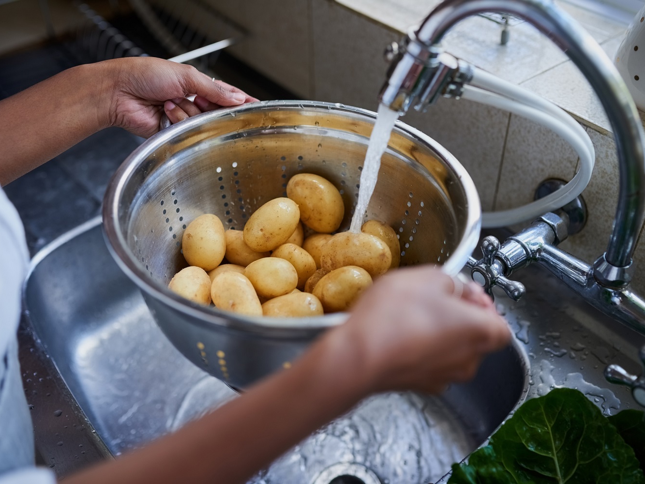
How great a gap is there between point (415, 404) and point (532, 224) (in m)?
0.32

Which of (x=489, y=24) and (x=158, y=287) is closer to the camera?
(x=158, y=287)

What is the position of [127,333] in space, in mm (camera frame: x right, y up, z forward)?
(-325, -153, 985)

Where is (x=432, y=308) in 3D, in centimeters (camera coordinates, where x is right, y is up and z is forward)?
(7, -4, 40)

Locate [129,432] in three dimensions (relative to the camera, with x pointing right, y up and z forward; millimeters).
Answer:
(-280, -277, 856)

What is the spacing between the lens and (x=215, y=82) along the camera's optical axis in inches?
30.1

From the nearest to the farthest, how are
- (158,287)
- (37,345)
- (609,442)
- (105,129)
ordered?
(158,287), (609,442), (37,345), (105,129)

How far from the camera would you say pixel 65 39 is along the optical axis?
154 centimetres

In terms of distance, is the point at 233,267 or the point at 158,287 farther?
the point at 233,267

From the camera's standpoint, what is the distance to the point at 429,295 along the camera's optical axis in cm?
40

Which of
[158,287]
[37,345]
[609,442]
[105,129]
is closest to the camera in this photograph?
[158,287]

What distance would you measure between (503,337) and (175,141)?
1.38 ft

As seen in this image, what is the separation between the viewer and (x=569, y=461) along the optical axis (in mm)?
660

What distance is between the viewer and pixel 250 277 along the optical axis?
0.68 meters

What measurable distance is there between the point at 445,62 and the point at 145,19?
1246mm

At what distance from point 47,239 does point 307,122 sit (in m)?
0.60

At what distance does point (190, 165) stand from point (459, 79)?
327 millimetres

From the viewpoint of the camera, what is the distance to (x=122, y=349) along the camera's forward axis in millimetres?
962

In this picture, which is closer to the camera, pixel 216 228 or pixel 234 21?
pixel 216 228

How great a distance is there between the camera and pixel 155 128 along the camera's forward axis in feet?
2.75

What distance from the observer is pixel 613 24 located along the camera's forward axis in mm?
1022

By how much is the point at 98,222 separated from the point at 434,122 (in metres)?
0.59

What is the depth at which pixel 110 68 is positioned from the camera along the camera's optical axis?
785 mm
